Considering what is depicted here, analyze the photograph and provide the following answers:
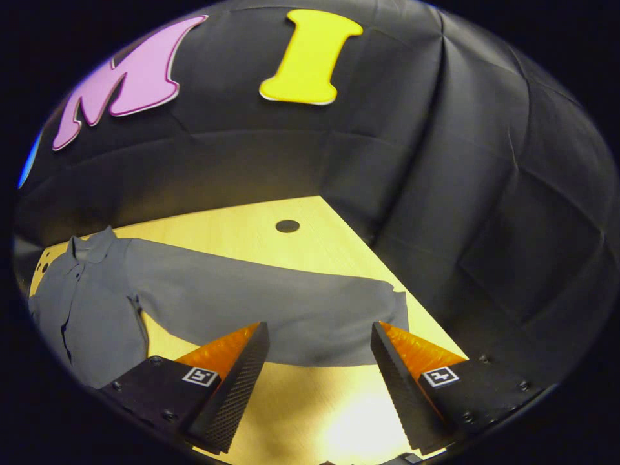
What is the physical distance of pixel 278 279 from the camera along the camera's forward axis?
323mm

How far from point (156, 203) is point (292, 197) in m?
0.372

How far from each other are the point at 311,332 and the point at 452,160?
1.836ft

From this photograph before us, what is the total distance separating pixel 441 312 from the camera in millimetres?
546

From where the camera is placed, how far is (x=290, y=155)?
46.1cm

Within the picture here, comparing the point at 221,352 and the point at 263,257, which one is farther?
the point at 263,257

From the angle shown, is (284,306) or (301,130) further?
(301,130)

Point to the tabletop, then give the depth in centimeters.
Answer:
(241, 227), 44.2 centimeters

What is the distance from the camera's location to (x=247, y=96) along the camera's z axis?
0.309m

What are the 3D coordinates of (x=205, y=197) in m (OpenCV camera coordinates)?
(-0.262, -0.100, 0.467)

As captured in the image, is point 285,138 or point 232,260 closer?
point 232,260

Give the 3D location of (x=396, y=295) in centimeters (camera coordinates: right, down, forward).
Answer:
(13.8, 11.5, 30.2)

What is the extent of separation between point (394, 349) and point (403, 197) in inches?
22.48

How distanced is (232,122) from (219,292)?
35.9 cm

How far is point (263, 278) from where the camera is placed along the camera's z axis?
0.321 m

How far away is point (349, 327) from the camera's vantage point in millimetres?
251

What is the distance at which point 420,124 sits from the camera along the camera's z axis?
1.510 ft

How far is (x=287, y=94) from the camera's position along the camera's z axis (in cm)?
33.3
